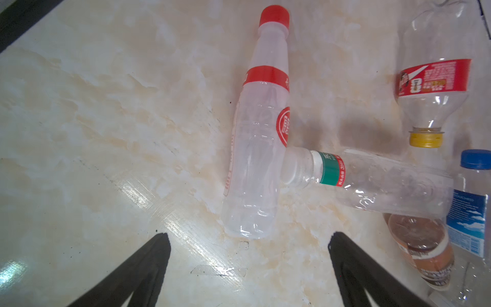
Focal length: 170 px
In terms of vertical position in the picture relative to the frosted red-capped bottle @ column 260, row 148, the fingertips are further down.
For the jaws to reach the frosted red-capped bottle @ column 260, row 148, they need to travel 0.01 metres to the right, 0.02 metres up and 0.07 metres forward.
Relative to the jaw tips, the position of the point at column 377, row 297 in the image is lower.
